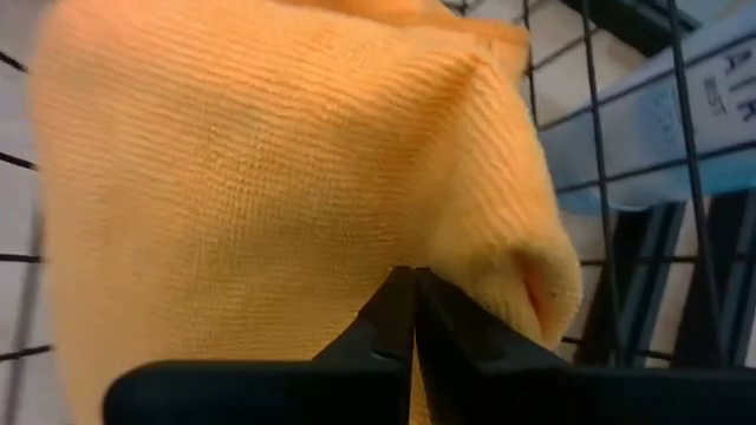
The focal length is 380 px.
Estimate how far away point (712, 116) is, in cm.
10.6
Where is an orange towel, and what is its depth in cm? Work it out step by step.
Position in the image: (261, 177)
Edges: (44, 218), (535, 136)
Span in the image = sqrt((535 - 44)^2 + (218 - 136)^2) = 498 px
True span ≈ 13.9 cm
Depth = focal length * true span / span in the image = 380 * 13.9 / 498 = 10.6 cm
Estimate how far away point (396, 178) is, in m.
0.10
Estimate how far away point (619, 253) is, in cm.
18.7
